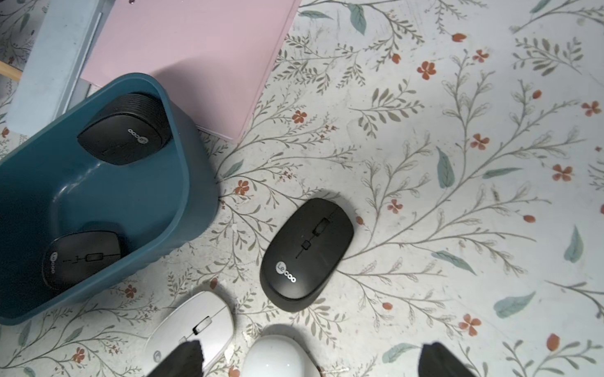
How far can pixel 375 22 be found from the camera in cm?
28.5

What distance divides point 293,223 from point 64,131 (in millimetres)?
259

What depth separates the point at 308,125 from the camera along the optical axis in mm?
284

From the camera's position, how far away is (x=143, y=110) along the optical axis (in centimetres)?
28.4

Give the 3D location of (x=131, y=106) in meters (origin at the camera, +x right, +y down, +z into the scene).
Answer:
(-0.167, -0.075, 0.282)

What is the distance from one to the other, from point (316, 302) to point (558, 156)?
229 mm

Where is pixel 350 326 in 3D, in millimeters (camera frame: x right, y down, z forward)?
(42, 112, 234)

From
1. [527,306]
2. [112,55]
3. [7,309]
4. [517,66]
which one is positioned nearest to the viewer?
[527,306]

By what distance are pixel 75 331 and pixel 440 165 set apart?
0.419 metres

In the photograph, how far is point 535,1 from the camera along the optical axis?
0.796 feet

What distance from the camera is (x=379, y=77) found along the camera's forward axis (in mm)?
272

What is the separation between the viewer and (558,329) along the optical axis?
19.1 centimetres

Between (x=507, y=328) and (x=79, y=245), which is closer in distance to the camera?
(x=507, y=328)

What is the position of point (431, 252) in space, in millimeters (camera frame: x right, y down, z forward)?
(109, 50, 226)

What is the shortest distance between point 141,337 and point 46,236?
6.63 inches

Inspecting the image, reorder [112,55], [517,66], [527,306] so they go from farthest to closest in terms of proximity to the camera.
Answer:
[112,55], [517,66], [527,306]

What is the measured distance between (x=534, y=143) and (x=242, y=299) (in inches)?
11.29

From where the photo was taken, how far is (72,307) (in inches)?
12.77

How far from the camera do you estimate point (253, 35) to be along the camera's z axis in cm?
32.2

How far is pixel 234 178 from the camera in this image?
29.7cm

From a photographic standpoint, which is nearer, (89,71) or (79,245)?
(79,245)

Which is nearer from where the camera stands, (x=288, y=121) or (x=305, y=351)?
(x=305, y=351)

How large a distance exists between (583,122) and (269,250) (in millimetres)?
272
